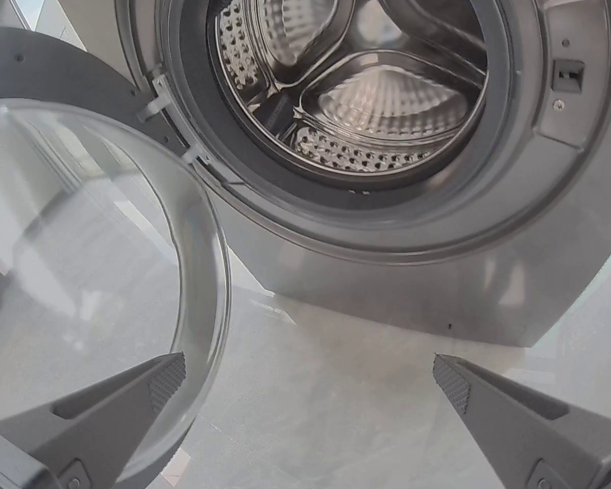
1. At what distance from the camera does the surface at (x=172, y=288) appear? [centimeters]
82 cm
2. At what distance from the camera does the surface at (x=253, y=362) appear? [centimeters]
56 cm
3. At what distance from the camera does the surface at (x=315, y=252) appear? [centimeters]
39 cm
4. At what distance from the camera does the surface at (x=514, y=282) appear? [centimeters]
26 cm
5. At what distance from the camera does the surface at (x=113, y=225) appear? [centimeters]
131 cm
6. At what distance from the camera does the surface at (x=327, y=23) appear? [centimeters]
36 cm
